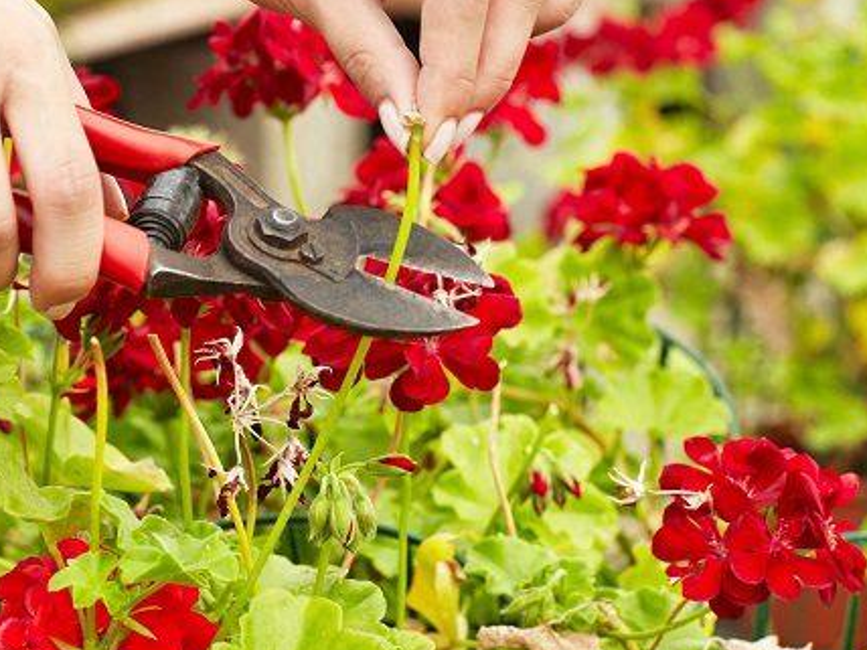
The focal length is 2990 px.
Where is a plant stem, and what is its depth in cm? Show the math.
Pixel: (351, 367)
Edge pixels: (238, 602), (420, 124)
Apparent size = √((420 − 238)² + (602 − 124)²) = 511 px
Actual size ≈ 13.5 cm
Depth = focal length × actual size / apparent size = 2990 × 13.5 / 511 = 79.0 cm
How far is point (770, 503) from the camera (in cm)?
82.5
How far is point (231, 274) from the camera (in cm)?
79.3
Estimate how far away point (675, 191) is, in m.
1.028
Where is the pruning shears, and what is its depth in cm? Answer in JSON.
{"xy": [244, 241], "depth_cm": 80.1}
